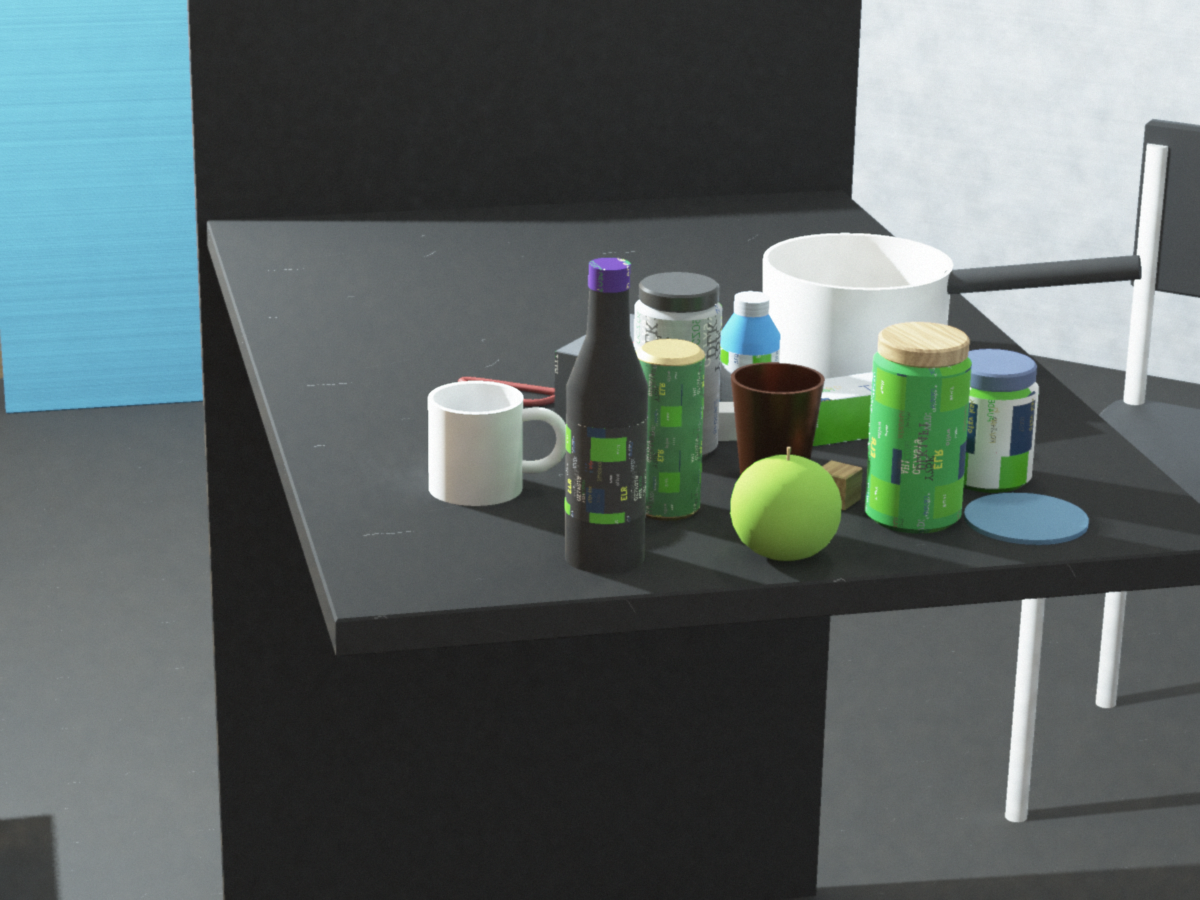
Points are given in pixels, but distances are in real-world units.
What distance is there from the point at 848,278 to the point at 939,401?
19.47 inches

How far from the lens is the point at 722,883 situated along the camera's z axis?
128.98 inches

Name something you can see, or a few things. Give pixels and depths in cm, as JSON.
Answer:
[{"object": "pot", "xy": [858, 315], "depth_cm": 234.3}, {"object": "coaster", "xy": [1026, 518], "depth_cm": 209.0}]

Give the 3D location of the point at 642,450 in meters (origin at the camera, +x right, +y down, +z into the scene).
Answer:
(0.031, 0.000, 1.969)

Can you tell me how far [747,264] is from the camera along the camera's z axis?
2717 millimetres

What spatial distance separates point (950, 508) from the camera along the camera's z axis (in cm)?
206.5

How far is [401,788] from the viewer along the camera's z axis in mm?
3130

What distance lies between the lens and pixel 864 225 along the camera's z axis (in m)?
2.855

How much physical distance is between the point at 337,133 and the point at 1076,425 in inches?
36.44

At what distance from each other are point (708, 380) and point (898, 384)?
20.8 cm

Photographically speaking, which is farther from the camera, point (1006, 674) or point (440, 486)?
point (1006, 674)

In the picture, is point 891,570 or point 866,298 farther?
point 866,298

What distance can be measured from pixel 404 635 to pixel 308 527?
179 millimetres

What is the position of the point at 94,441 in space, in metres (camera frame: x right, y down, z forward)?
(-0.893, -0.015, 4.727)

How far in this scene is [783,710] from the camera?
3.208 metres

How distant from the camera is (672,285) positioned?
2.172m

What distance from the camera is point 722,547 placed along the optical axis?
6.684ft

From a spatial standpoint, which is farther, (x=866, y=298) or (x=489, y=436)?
(x=866, y=298)
